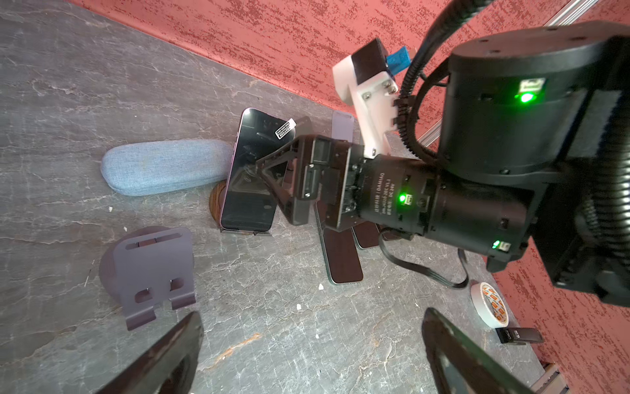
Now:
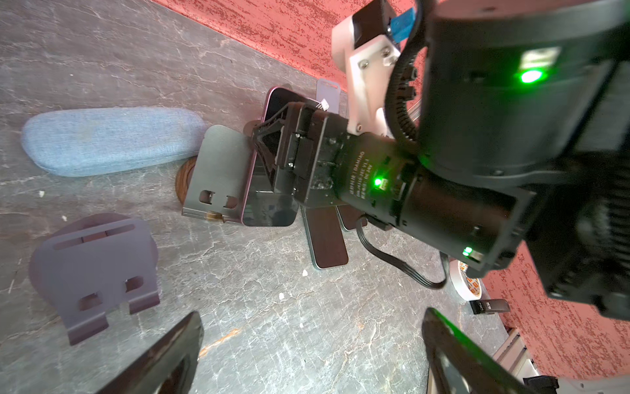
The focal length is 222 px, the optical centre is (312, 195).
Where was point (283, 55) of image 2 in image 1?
[302, 91]
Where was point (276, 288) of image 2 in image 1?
[294, 299]
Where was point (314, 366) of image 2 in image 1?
[329, 378]
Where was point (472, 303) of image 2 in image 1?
[498, 331]
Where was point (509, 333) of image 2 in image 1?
[545, 369]
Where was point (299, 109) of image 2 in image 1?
[312, 141]
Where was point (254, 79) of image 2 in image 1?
[277, 113]
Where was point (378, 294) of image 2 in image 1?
[393, 313]
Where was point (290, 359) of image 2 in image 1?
[306, 367]
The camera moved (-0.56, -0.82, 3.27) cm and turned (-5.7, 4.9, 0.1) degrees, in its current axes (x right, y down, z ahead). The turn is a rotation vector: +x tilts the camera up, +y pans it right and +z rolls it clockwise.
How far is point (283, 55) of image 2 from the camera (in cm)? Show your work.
Match in image 1: (302, 91)
Lens distortion: small, but non-square pixels can throw off triangulation
Estimated depth: about 56.5 cm
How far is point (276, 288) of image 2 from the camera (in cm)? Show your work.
Match in image 1: (294, 299)
Lens distortion: small, but non-square pixels can throw off triangulation
Estimated depth: about 29.1 cm
